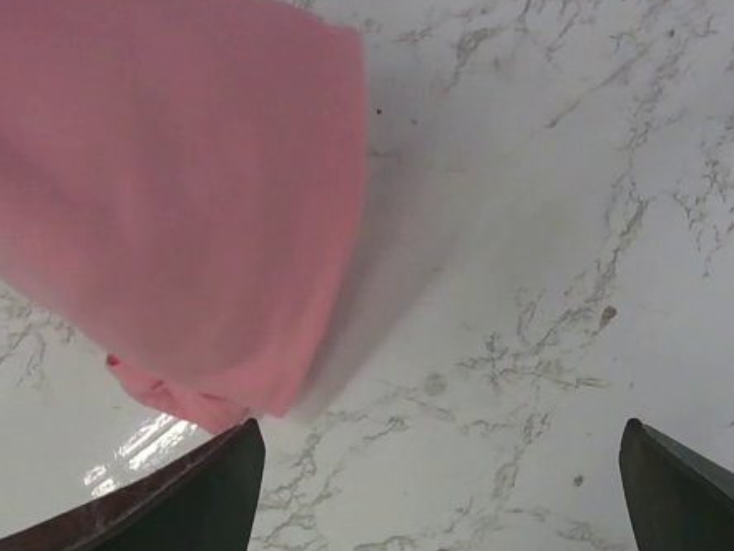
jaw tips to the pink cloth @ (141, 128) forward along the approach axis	137 millimetres
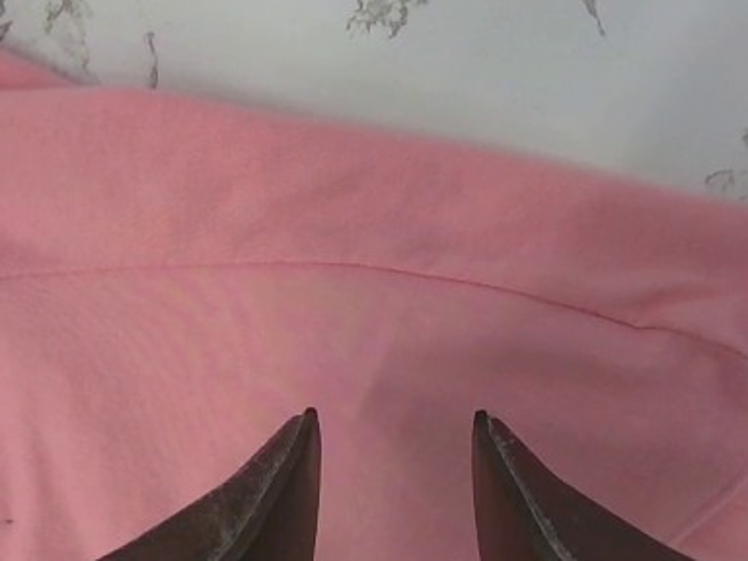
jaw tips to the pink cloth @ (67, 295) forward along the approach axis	40 millimetres
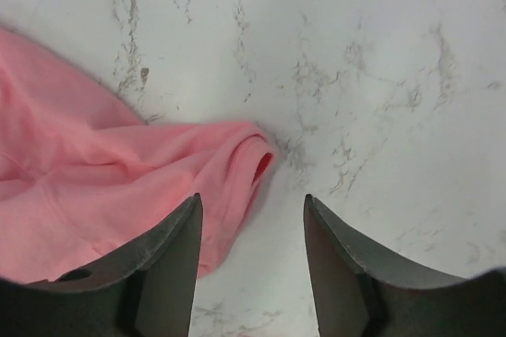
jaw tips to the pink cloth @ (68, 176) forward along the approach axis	102 millimetres
